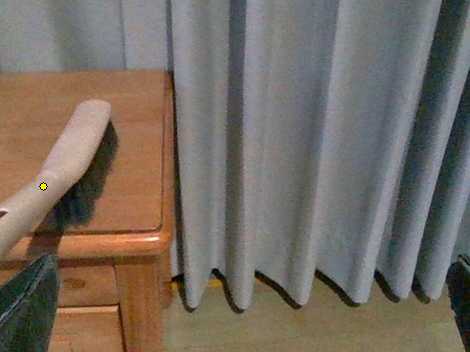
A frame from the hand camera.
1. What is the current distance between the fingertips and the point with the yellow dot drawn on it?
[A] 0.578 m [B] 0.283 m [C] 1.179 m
B
